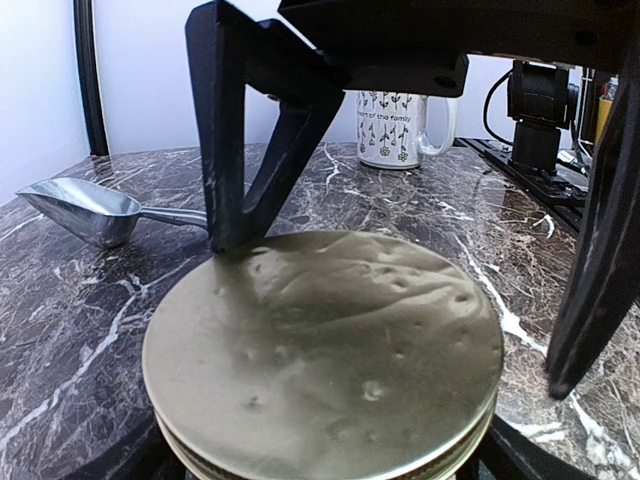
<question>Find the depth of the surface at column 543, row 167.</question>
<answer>35.1 centimetres</answer>
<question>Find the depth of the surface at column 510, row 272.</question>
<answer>20.3 centimetres</answer>
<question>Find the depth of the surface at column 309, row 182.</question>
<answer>35.8 centimetres</answer>
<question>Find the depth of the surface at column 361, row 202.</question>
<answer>31.0 centimetres</answer>
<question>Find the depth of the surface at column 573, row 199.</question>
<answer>29.4 centimetres</answer>
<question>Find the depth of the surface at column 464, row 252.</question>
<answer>22.8 centimetres</answer>
